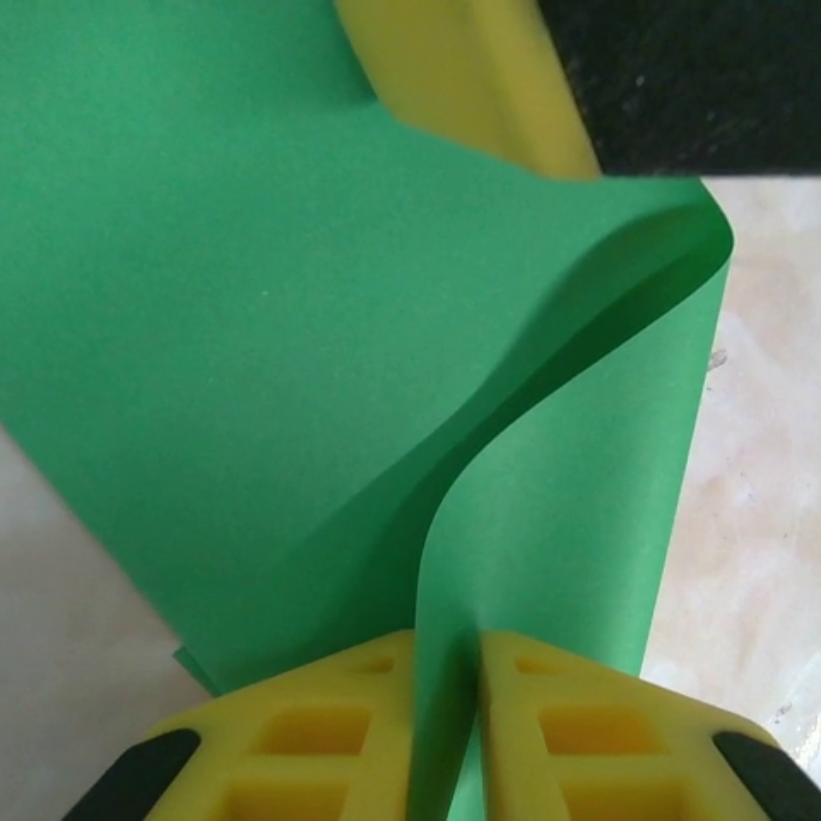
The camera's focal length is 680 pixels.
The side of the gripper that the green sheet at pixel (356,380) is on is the left.
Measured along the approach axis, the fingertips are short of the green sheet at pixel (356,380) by 0.009m.
